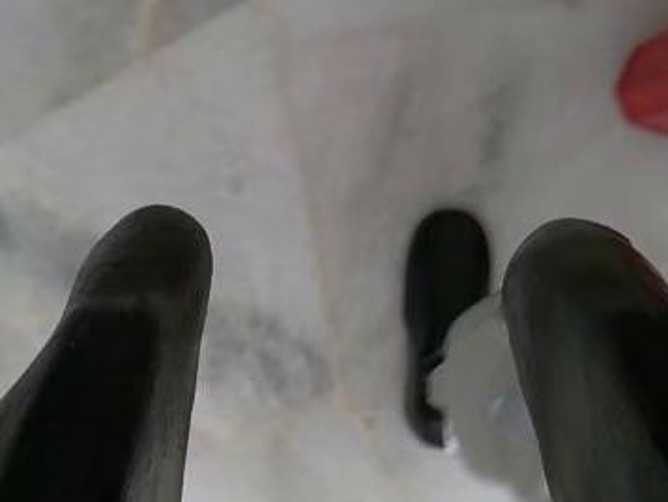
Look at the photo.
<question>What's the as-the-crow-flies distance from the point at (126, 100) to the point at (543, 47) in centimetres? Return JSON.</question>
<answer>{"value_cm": 35.4}</answer>
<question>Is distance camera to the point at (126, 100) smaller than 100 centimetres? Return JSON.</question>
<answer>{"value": true}</answer>
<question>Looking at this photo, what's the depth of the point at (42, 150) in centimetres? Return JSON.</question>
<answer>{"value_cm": 65.2}</answer>
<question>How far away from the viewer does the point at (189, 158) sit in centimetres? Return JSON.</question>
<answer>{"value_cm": 64.8}</answer>
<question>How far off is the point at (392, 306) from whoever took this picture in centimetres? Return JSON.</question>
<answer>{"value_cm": 65.7}</answer>
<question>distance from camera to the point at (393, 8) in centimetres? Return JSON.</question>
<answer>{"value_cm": 62.7}</answer>
